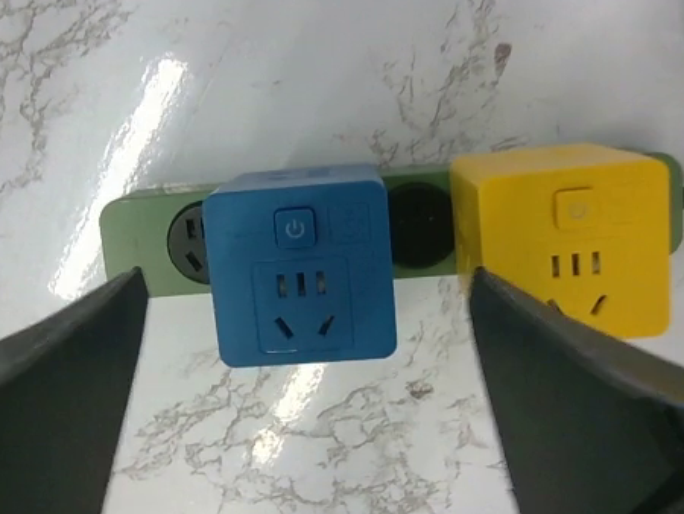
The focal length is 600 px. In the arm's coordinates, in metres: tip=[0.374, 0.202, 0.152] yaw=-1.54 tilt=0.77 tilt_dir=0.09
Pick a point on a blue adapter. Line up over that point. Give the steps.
Blue adapter: pixel (301, 265)
Spot straight below the gripper: (314, 254)
Error right in the image ≈ -0.004 m
Error up in the image ≈ -0.004 m
Image right, in the arm's axes = (cos(yaw), sin(yaw)) = (cos(-1.54), sin(-1.54)) = (0.031, -1.000)
Image up, in the arm's axes = (-sin(yaw), cos(yaw)) = (1.000, 0.031)
Move = error right * image right + error up * image up = -0.004 * (0.031, -1.000) + (-0.004) * (1.000, 0.031) = (-0.004, 0.004) m
Target = tip + move = (0.374, 0.202) + (-0.004, 0.004) = (0.370, 0.206) m
Length of the move = sqrt((-0.004)^2 + 0.004^2) = 0.006 m
Already lined up (within 0.02 m)? 0.006 < 0.02, so yes
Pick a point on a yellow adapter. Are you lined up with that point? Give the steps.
Yellow adapter: pixel (569, 236)
Spot straight below the gripper: (314, 254)
Error right in the image ≈ 0.081 m
Error up in the image ≈ 0.007 m
Image right, in the arm's axes = (cos(yaw), sin(yaw)) = (cos(-1.54), sin(-1.54)) = (0.031, -1.000)
Image up, in the arm's axes = (-sin(yaw), cos(yaw)) = (1.000, 0.031)
Move = error right * image right + error up * image up = 0.081 * (0.031, -1.000) + 0.007 * (1.000, 0.031) = (0.010, -0.081) m
Target = tip + move = (0.374, 0.202) + (0.010, -0.081) = (0.384, 0.121) m
Length of the move = sqrt(0.010^2 + (-0.081)^2) = 0.082 m
Lined up (within 0.02 m)? 0.082 >= 0.02, so no
